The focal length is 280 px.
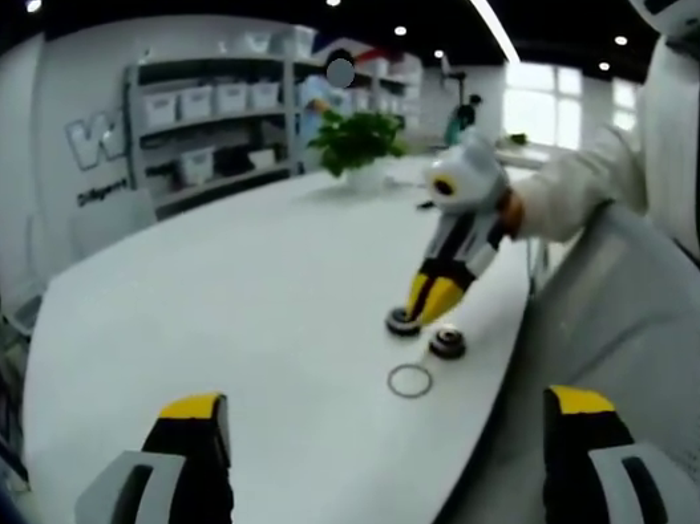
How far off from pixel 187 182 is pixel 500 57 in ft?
17.52

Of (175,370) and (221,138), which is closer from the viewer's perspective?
(175,370)

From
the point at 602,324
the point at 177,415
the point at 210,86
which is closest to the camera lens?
the point at 177,415

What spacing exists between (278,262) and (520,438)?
47.7 centimetres

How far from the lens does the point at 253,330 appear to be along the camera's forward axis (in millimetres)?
351

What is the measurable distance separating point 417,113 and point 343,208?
13.862 ft

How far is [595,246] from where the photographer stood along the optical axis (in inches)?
9.34

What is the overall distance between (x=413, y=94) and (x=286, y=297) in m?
4.60

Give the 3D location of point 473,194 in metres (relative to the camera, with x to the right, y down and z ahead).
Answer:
(0.118, -0.066, 0.248)

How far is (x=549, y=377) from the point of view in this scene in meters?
0.20

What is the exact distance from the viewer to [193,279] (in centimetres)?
49.2

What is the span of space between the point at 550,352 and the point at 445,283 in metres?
0.14

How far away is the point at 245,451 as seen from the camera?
19.6 cm

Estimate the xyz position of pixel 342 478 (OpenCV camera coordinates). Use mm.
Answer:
(-12, 169, 174)

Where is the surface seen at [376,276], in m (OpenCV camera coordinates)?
(0.043, 0.024, 0.455)

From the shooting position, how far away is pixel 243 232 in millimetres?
705

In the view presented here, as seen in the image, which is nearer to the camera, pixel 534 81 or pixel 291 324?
pixel 291 324

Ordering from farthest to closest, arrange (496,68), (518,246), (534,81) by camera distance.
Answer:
(496,68), (534,81), (518,246)

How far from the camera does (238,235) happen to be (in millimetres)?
685

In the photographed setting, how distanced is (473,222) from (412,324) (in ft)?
0.44

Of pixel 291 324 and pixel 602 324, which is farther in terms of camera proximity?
pixel 291 324

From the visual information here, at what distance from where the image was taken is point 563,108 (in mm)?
3266

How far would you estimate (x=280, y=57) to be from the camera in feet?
6.59
